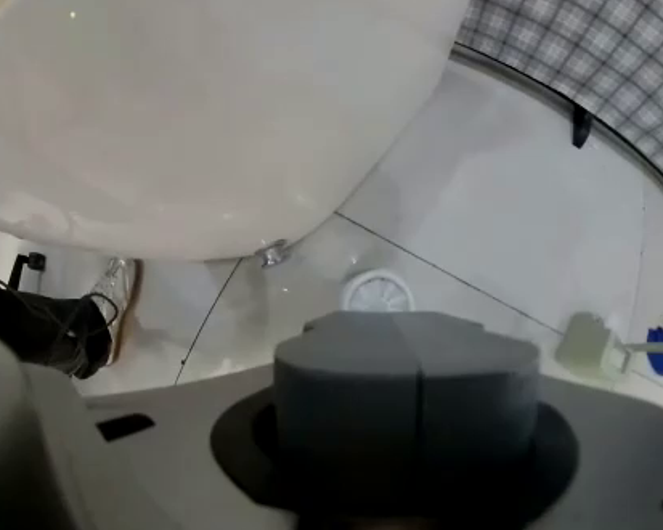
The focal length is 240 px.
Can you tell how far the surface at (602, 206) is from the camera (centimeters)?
32.1 cm
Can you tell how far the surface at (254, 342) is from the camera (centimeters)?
40.8 cm
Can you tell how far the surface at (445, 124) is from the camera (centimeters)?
42.1 cm
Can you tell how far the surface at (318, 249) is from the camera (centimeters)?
41.3 cm
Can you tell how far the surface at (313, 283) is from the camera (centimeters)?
40.7 cm
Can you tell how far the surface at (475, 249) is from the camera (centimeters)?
37.6 cm
